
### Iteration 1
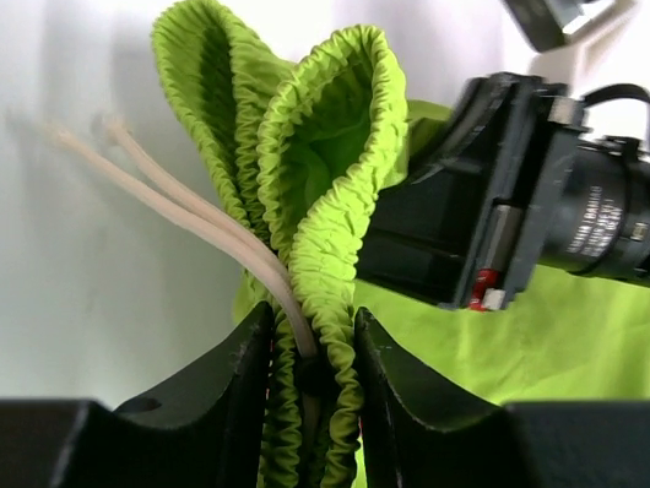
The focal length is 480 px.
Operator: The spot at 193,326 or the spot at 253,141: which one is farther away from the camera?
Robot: The spot at 193,326.
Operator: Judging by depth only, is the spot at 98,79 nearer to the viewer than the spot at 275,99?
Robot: No.
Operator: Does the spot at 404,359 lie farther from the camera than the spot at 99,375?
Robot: No.

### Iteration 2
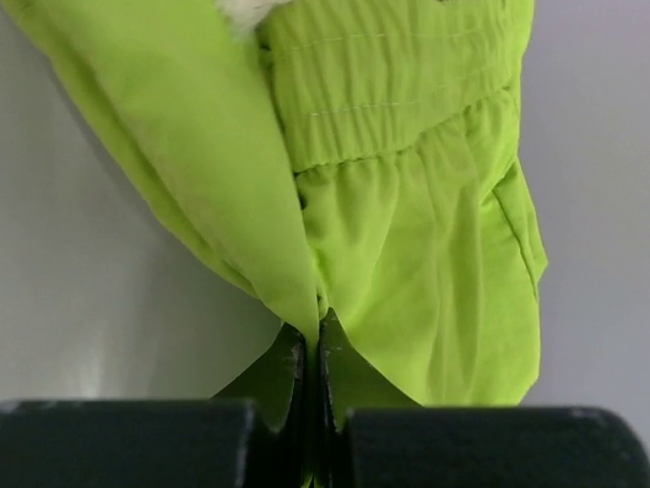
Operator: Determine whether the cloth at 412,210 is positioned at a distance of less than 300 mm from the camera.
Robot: Yes.
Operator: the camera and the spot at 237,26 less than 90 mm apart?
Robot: No.
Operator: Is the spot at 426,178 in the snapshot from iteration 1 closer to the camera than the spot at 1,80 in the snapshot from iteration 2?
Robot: No.

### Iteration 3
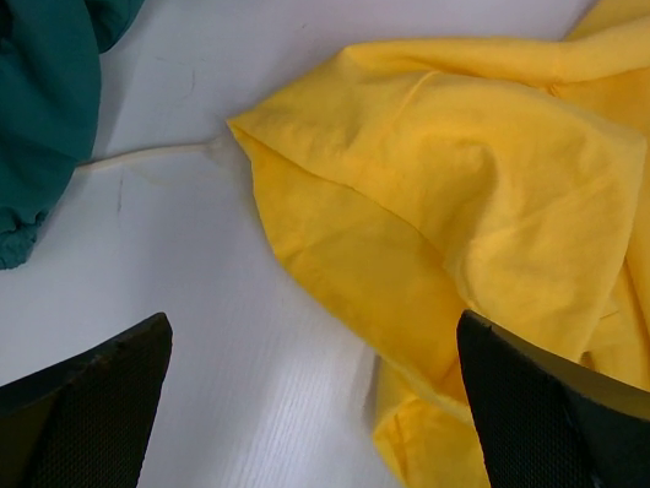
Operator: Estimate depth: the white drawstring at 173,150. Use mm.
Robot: About 321 mm.
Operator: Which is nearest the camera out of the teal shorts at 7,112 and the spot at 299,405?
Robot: The teal shorts at 7,112.

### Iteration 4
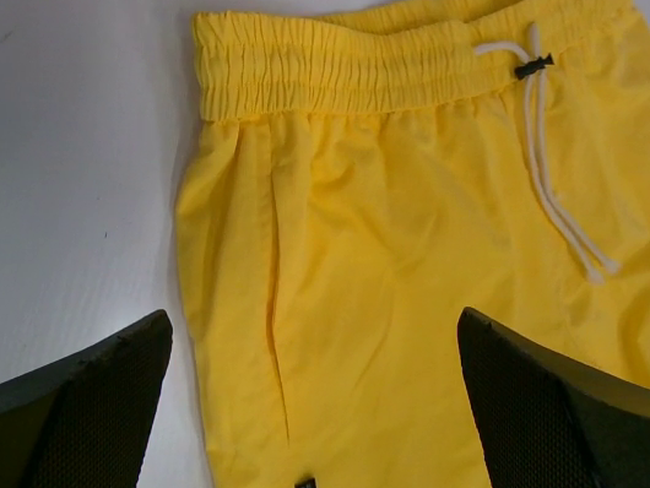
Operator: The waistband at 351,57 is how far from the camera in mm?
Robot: About 268 mm.
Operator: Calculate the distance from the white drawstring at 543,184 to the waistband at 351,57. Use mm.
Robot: About 163 mm.
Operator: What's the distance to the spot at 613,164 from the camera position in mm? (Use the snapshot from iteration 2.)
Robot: About 346 mm.
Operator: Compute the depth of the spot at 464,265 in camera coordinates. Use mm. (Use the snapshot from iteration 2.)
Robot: About 195 mm.
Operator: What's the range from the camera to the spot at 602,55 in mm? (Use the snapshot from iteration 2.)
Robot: About 339 mm.
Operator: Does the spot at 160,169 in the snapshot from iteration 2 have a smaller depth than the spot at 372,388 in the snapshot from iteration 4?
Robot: Yes.
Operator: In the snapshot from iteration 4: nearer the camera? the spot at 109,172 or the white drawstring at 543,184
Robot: The spot at 109,172.
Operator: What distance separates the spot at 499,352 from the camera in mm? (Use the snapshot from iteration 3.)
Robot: About 115 mm.
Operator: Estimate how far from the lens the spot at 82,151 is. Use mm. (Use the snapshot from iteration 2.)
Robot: About 140 mm.
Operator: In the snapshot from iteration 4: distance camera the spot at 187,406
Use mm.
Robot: About 257 mm.
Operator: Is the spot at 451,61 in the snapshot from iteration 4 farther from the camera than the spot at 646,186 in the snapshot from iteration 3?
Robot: No.
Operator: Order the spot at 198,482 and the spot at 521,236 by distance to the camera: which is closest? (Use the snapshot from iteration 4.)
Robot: The spot at 198,482.
